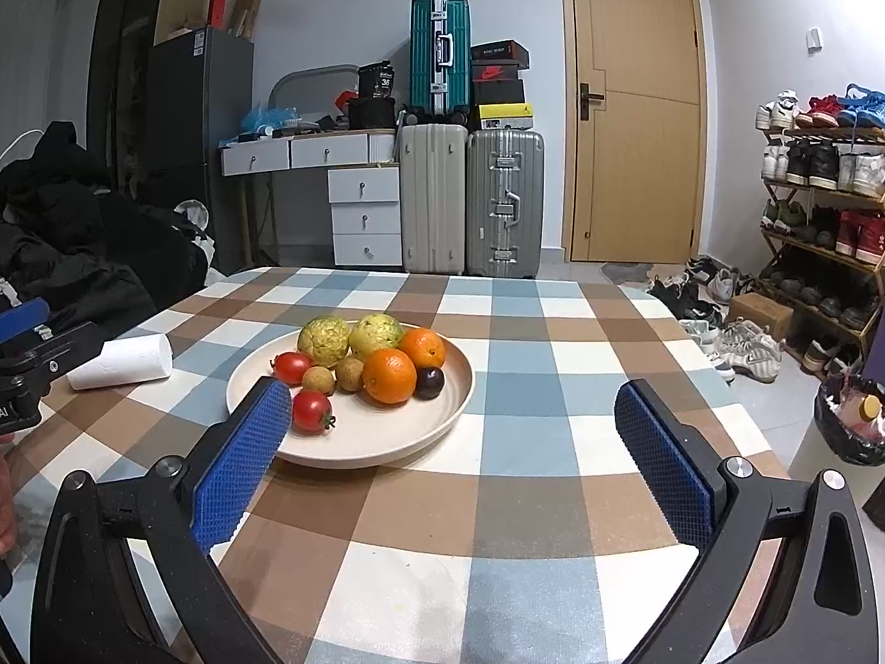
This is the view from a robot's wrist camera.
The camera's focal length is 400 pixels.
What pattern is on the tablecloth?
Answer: Checks in brown, blue and white
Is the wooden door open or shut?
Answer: The wooden door is shut.
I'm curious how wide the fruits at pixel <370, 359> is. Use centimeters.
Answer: The span of the fruits at pixel <370, 359> from edge to edge is 4.1 cm.
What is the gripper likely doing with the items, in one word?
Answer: Sorting
